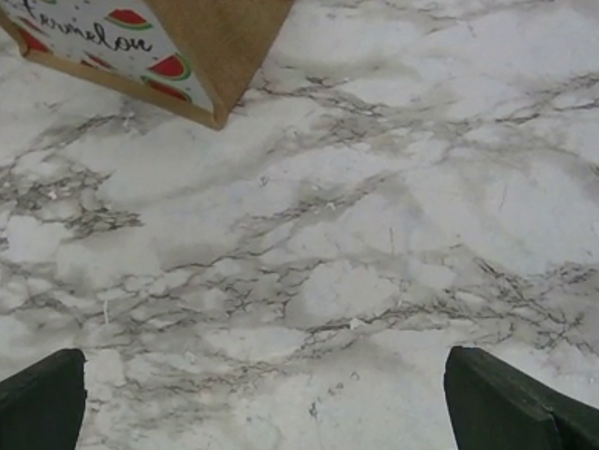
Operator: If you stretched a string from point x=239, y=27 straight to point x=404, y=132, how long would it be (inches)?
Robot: Roughly 5.9 inches.
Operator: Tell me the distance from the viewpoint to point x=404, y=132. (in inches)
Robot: 18.4 inches, roughly.
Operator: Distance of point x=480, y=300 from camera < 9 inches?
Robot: No.
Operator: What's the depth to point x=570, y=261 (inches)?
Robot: About 16.1 inches from the camera.
